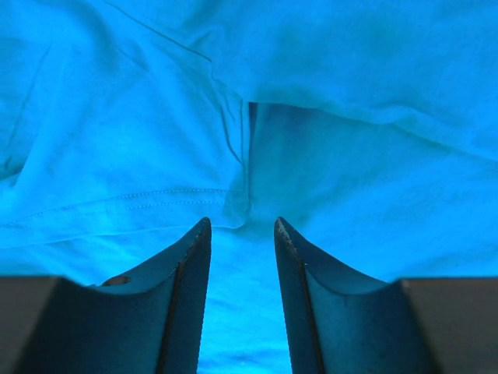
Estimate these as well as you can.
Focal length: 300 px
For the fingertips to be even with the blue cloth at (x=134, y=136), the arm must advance 44 millimeters.
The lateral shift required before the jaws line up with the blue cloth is 59 millimeters left.
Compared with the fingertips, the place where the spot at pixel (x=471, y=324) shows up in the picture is lower.
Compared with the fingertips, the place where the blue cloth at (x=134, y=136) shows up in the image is higher.
